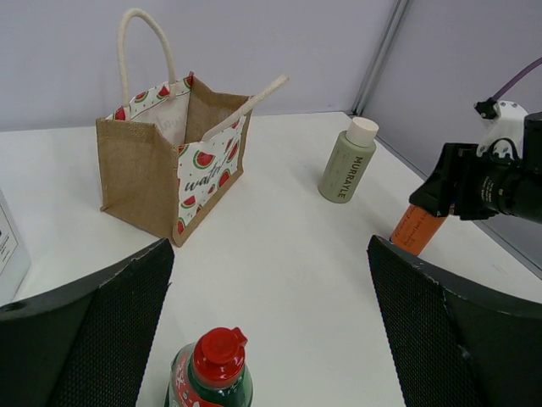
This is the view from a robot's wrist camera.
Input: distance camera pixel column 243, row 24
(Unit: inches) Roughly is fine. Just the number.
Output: 26
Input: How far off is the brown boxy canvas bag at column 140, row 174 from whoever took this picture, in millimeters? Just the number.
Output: 432
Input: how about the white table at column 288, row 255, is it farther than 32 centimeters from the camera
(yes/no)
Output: yes
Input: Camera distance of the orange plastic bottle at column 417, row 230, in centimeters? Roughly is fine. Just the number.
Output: 53
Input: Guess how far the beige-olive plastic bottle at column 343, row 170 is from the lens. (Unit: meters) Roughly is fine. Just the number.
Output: 0.58
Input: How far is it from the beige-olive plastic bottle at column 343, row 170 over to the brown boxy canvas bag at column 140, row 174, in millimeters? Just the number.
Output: 333
